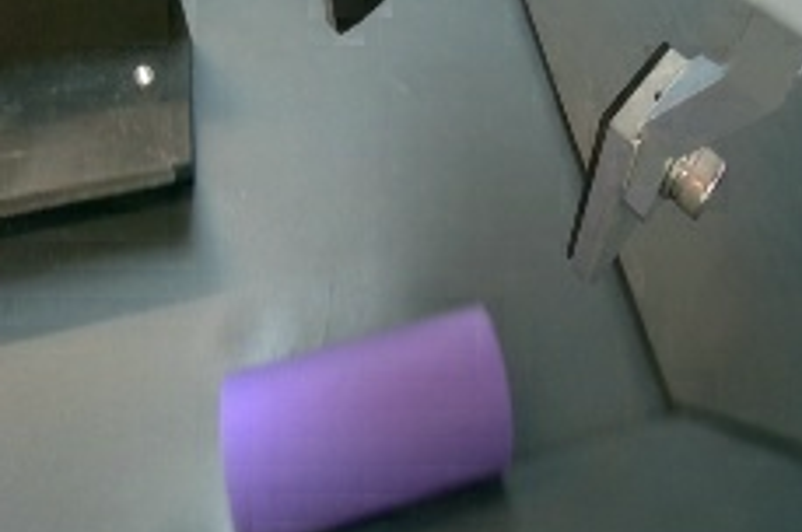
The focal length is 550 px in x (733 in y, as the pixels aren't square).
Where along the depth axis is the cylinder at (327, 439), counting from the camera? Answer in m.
It's about 0.185 m away.
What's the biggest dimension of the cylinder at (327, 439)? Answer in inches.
Looks like 3.8 in.
